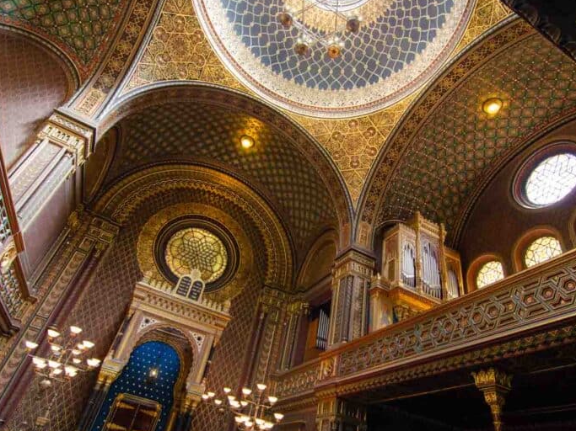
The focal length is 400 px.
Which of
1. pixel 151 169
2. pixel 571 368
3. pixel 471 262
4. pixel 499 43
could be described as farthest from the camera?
pixel 151 169

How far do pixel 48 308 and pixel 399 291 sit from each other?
31.9ft

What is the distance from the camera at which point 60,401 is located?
425 inches

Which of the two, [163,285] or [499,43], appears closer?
[499,43]

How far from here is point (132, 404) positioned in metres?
11.6

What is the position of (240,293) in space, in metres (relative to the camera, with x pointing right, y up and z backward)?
(-1.72, -2.86, -14.49)

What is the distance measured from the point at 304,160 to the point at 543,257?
7.30 metres

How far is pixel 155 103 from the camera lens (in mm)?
11035

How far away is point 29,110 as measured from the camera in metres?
8.73

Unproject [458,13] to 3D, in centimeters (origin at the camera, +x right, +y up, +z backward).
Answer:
(449, 534, -1039)

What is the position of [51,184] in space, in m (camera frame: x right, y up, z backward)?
(-4.79, 0.62, -8.09)

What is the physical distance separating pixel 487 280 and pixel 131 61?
1122cm

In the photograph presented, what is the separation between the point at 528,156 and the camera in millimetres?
11121

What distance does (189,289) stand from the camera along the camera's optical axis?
13.5 m

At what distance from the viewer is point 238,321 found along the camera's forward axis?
555 inches

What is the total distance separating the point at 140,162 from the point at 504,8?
11631 millimetres

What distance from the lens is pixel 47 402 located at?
10486 mm

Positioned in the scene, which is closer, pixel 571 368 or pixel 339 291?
pixel 571 368

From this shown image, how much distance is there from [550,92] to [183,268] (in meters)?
12.3

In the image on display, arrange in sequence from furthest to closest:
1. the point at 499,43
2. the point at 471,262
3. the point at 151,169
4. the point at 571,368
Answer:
the point at 151,169 > the point at 471,262 > the point at 499,43 > the point at 571,368

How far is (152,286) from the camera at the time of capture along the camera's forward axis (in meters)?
12.5

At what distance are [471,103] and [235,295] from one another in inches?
386
